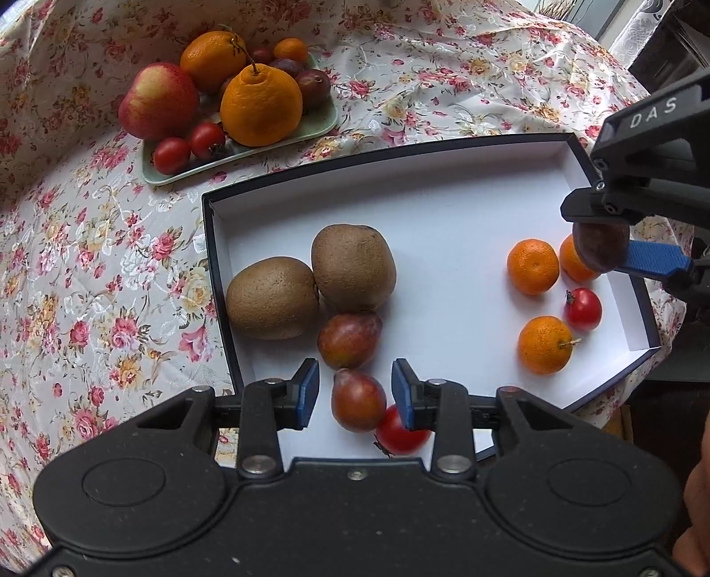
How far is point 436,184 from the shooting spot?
25.6 cm

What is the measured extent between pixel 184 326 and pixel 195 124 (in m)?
0.195

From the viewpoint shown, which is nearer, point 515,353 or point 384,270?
point 384,270

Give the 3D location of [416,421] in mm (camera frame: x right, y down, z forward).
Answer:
(18, 42, 97)

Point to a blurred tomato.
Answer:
[399, 433]

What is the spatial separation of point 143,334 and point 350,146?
22.2cm

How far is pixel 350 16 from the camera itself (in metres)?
0.286

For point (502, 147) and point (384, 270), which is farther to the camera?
point (502, 147)

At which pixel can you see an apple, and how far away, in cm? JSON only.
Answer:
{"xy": [158, 100], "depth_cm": 20.2}

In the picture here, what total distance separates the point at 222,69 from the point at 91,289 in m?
0.231

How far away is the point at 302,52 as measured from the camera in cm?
26.9

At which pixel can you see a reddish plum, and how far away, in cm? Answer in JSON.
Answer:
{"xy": [349, 339], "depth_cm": 19.4}

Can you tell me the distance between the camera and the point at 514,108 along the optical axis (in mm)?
276

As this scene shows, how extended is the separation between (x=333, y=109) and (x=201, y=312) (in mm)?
206

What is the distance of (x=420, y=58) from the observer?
30.9 cm

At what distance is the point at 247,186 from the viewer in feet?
0.684

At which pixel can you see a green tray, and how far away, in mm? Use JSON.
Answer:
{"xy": [310, 132], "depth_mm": 267}

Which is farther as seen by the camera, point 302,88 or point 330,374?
point 302,88

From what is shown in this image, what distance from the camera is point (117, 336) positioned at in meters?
0.210

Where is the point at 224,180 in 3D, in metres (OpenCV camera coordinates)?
(-0.112, -0.091, 0.252)

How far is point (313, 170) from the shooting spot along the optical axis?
216 mm
